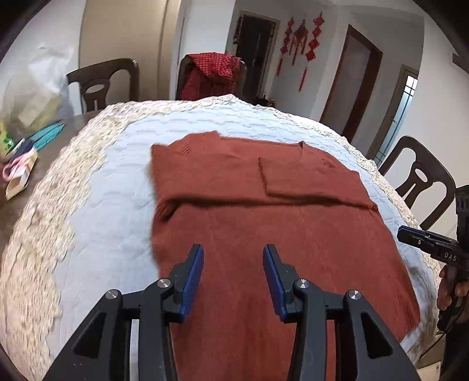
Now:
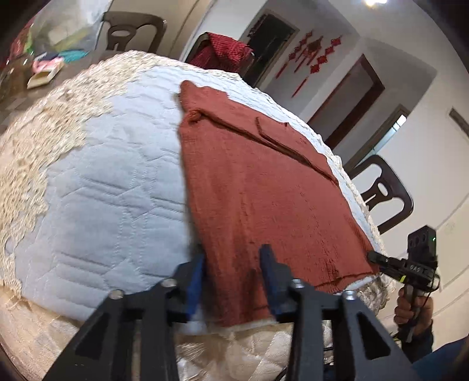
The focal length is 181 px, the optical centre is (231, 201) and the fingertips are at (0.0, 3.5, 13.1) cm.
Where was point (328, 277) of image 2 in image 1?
out of view
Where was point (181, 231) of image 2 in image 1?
out of view
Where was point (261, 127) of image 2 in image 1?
[266, 176]
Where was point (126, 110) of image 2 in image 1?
[89, 237]
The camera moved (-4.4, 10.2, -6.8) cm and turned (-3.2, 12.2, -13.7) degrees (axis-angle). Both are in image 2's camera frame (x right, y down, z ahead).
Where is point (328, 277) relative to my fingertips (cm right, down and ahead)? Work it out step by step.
In image 1: out of view, so can't triangulate
Depth by eye ≈ 14.2 cm
Right of the camera ≈ 9.1 cm
Down from the camera ≈ 7.1 cm
From the fingertips = (right, down, depth) - fingertips = (9.1, 7.1, 14.2) - (0.0, 3.5, 13.1) = (9.1, 3.6, 1.1) cm
If I closed now, would that point be between the fingertips? no
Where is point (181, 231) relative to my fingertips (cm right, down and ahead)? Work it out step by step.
In image 1: out of view, so can't triangulate
Depth by eye ≈ 12.5 cm
Right of the camera = (x - centre x) * depth / focal length = (181 - 231) * 12.5 / 181 = -3.5 cm
Down from the camera = (y - centre y) * depth / focal length = (231 - 201) * 12.5 / 181 = 2.1 cm
From the fingertips = (right, down, depth) - fingertips = (-3.5, 2.1, 12.5) - (0.0, 3.5, 13.1) = (-3.5, -1.4, -0.6) cm
If I closed now, would that point be between the fingertips? maybe
